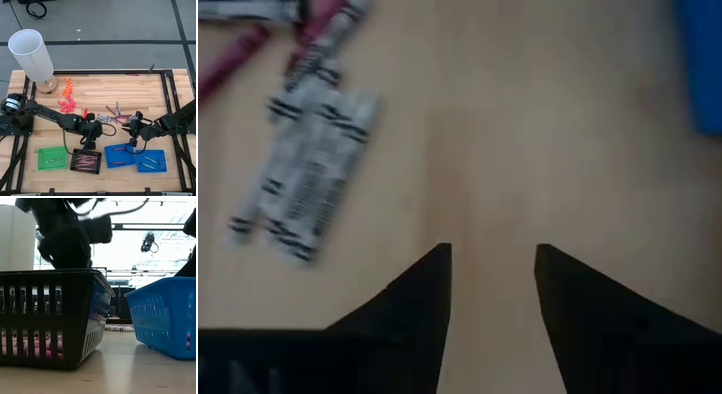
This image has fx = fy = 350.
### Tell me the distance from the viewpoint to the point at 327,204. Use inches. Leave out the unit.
6.6

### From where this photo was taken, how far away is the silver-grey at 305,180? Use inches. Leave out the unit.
6.7

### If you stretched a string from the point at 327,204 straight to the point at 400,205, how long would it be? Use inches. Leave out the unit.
1.4

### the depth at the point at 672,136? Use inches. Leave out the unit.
6.3

